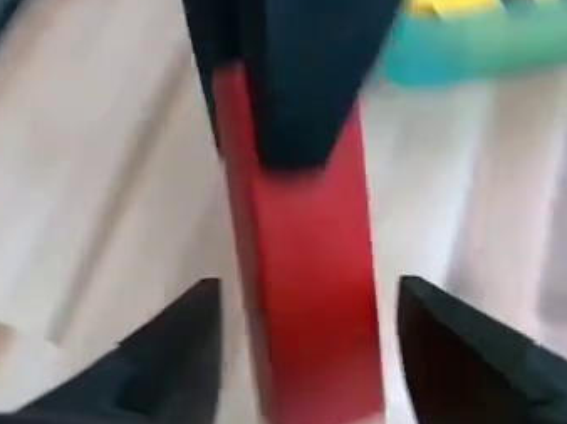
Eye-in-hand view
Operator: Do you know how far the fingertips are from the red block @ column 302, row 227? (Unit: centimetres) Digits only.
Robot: 2.2
